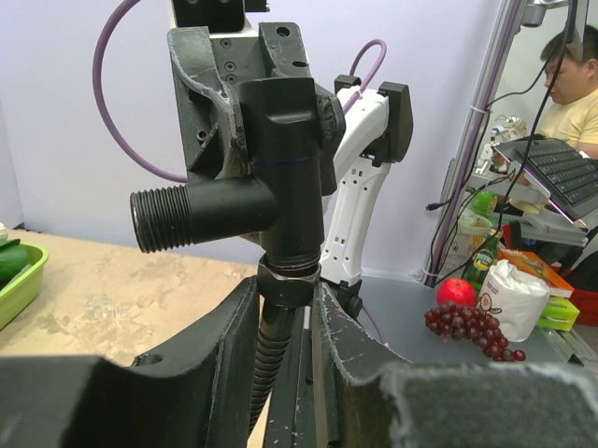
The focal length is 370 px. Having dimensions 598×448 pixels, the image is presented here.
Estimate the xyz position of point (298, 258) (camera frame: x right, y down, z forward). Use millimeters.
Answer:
(-2, 11, 127)

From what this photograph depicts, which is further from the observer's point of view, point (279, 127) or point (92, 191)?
point (92, 191)

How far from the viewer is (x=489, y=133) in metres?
0.763

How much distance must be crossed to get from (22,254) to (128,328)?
222 mm

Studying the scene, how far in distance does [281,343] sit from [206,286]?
26.13 inches

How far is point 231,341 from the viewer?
0.085 m

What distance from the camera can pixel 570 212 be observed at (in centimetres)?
54.6

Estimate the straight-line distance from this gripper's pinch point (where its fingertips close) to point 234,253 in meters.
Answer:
0.786

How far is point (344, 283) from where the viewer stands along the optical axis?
559 millimetres

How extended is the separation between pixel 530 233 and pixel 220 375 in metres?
1.405

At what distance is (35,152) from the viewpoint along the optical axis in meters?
0.858

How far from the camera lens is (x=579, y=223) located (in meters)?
0.544

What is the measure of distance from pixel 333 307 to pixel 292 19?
0.732 m

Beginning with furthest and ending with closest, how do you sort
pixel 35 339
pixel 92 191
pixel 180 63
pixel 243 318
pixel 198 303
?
pixel 92 191 → pixel 198 303 → pixel 35 339 → pixel 180 63 → pixel 243 318

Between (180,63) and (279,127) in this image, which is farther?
(180,63)

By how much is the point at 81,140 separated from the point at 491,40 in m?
0.900

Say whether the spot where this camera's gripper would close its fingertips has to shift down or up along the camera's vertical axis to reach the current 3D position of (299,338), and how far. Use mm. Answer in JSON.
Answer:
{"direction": "down", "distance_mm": 179}

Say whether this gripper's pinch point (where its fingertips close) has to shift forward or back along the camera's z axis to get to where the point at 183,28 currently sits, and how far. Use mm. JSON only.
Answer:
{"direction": "forward", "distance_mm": 43}

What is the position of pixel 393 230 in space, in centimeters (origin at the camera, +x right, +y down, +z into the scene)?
(21.2, 0.7, 86.8)

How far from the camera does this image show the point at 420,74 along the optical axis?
727mm

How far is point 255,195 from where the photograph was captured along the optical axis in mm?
118

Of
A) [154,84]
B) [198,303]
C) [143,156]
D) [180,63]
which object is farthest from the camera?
[143,156]

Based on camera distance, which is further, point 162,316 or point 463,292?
point 463,292

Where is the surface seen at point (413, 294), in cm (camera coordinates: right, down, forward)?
(25.0, 15.6, 83.7)

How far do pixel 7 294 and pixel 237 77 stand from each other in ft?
1.917

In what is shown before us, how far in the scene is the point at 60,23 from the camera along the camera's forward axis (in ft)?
2.425

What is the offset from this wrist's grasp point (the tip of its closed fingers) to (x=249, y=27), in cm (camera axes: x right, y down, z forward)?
(-2.7, -15.1, 8.1)
